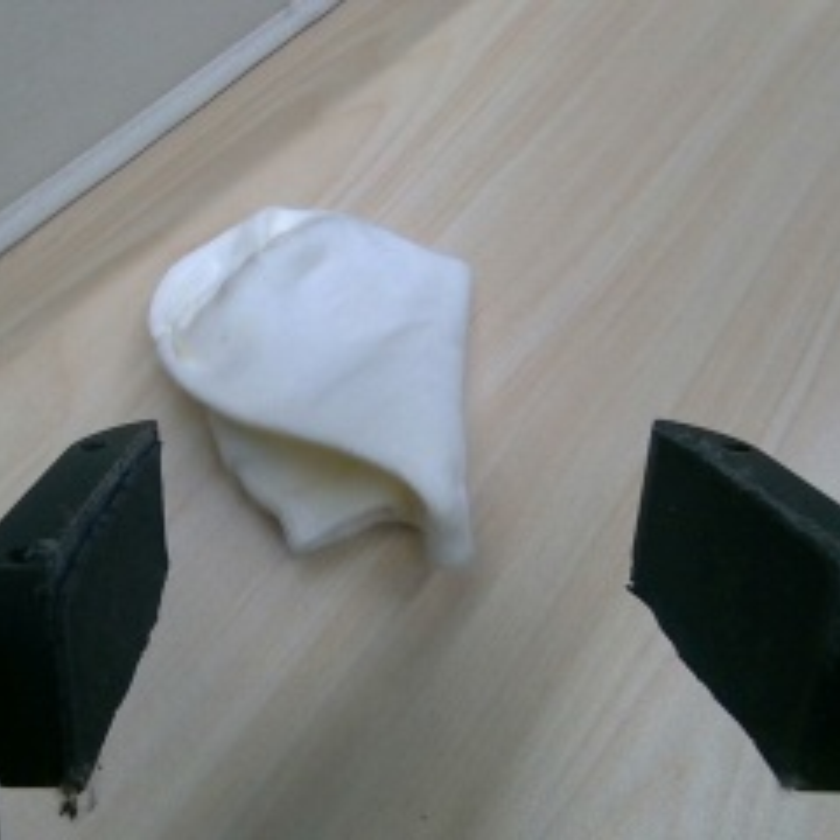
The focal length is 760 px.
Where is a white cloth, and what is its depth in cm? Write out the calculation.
Position in the image: (306, 309)
Edge pixels: (188, 390), (460, 387)
Size in the image = √((460 - 188)² + (390 - 387)²) = 272 px
True size ≈ 6.4 cm
Depth = focal length × true size / size in the image = 760 × 6.4 / 272 = 17.9 cm
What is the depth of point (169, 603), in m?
0.18
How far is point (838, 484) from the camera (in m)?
0.19
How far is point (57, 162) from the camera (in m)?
0.23
